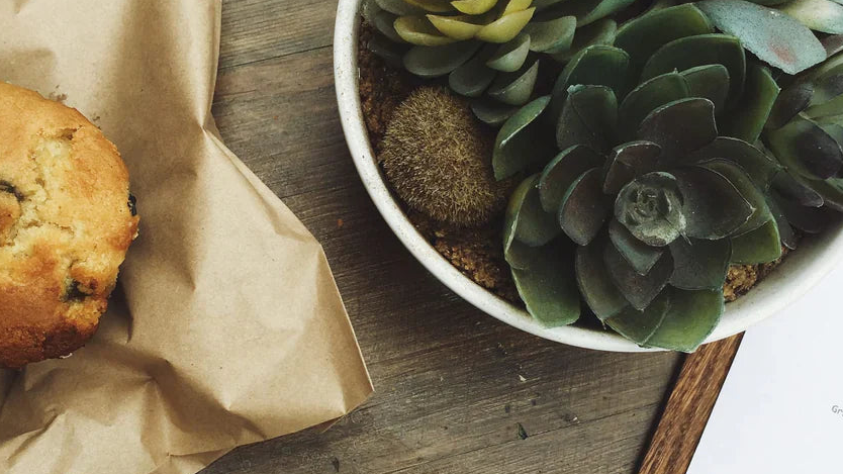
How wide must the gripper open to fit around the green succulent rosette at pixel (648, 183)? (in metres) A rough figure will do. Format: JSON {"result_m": 0.09}
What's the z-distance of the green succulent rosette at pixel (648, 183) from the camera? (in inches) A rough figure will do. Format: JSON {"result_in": 15}
